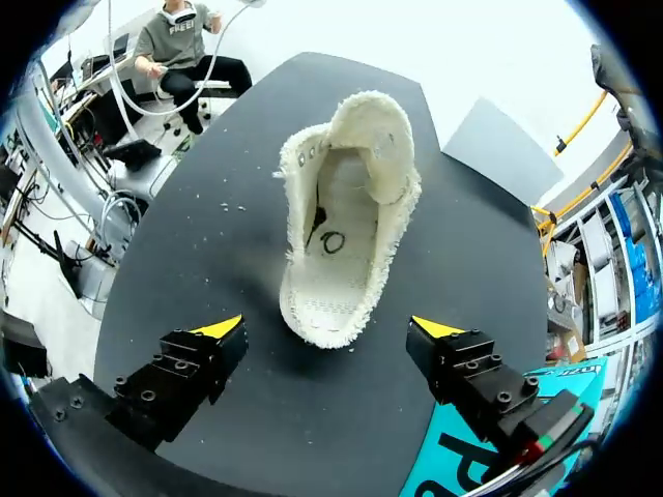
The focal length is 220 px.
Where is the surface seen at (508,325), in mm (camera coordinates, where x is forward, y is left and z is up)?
(219, -249, -114)

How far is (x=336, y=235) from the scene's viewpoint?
21.3 centimetres

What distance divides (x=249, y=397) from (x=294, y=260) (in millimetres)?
129

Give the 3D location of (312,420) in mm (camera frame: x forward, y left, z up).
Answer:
(146, 17, -155)

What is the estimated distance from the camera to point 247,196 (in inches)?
8.80

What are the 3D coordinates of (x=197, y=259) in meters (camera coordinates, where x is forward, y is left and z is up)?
(0.185, 0.132, -0.014)

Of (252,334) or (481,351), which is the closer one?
(481,351)

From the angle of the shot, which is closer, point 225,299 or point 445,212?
point 225,299

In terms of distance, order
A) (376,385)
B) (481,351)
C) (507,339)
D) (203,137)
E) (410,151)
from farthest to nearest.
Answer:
1. (203,137)
2. (507,339)
3. (376,385)
4. (410,151)
5. (481,351)

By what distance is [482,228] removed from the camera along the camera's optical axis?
28.0 cm

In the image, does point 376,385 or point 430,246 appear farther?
point 430,246

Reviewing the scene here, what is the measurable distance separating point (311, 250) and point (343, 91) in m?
0.361

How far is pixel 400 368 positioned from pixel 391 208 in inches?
5.86

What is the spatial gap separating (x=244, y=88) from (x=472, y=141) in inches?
54.39

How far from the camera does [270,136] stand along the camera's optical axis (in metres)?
0.270

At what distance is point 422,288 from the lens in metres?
0.219

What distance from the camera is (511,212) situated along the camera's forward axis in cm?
32.2

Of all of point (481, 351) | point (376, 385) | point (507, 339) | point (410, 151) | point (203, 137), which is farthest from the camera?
point (203, 137)

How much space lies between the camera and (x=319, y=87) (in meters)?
0.361

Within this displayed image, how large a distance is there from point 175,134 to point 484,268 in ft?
5.896

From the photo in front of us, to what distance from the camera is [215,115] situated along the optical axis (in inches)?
49.27

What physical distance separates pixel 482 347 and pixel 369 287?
9.9 cm

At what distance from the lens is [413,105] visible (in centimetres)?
40.3
